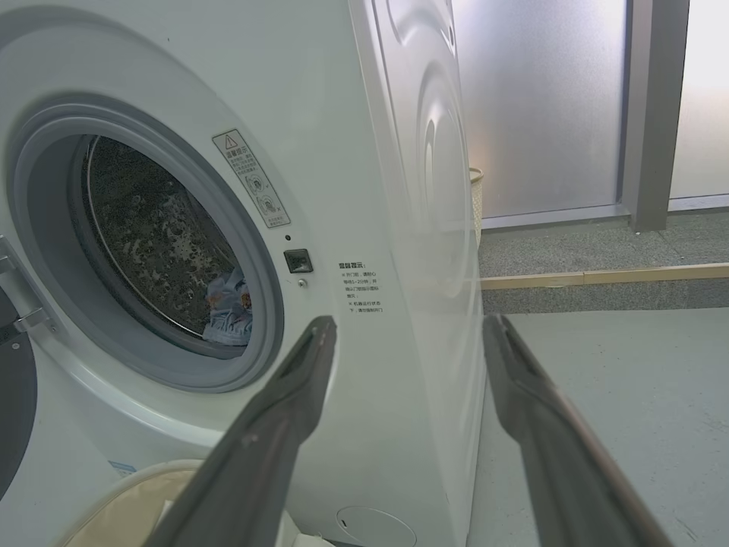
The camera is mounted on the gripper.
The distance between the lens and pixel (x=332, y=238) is 0.276 meters.
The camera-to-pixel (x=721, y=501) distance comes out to 0.429 meters.
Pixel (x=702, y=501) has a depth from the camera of 0.436 meters.
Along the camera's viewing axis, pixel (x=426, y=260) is 0.336 meters out.
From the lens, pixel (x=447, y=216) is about 0.421 meters away.
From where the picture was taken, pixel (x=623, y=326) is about 0.735 meters away.
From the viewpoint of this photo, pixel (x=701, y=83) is 0.753 meters away.
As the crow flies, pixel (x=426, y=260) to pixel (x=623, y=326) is 0.650 meters.
